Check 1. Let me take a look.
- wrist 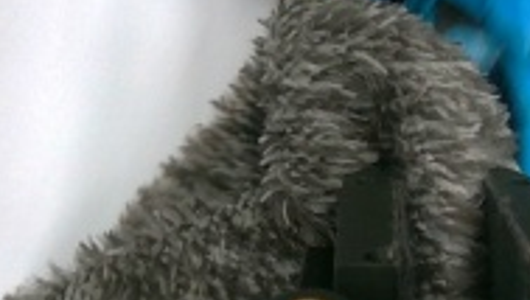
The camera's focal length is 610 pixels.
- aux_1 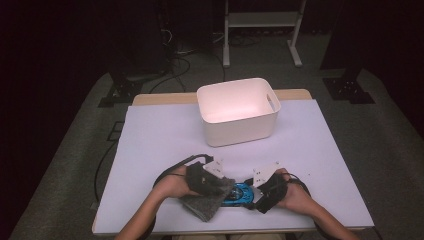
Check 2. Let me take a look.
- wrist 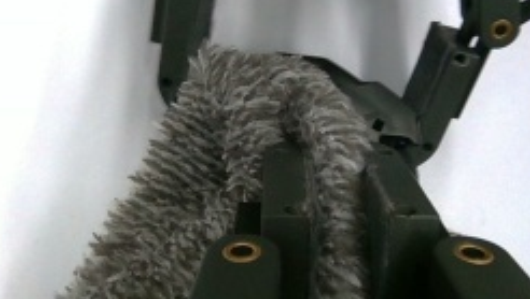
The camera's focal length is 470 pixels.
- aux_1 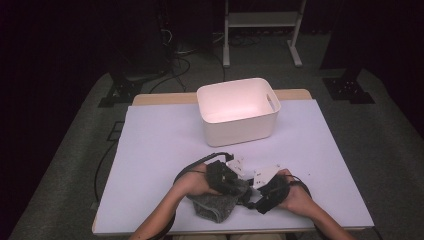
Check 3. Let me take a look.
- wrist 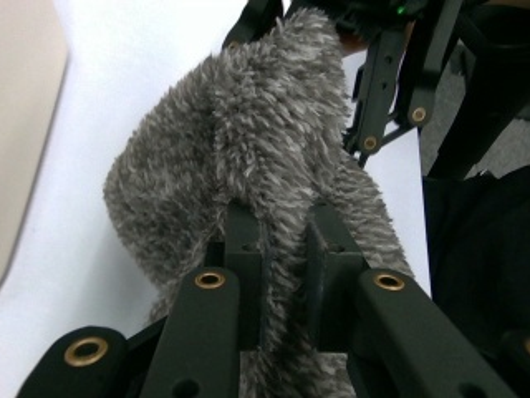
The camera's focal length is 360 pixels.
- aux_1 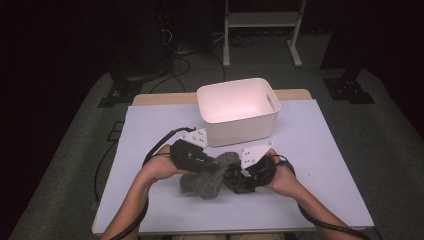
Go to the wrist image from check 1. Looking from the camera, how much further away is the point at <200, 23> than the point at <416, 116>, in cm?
8 cm behind.

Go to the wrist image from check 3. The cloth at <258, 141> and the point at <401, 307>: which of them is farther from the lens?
The cloth at <258, 141>.

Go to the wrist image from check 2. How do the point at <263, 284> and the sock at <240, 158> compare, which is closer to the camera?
That's the point at <263, 284>.

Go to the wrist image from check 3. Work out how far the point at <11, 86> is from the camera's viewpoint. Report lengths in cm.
Roughly 22 cm.

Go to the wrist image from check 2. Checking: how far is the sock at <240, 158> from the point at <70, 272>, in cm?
I'd say 8 cm.

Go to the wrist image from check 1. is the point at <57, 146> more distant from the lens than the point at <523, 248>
Yes.

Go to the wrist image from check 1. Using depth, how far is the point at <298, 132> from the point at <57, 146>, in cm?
Straight line: 9 cm.

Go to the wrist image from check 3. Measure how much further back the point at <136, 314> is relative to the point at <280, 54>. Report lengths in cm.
Close to 13 cm.

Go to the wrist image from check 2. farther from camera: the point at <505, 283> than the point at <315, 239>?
No.

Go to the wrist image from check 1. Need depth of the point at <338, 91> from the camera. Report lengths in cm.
It's about 10 cm away.

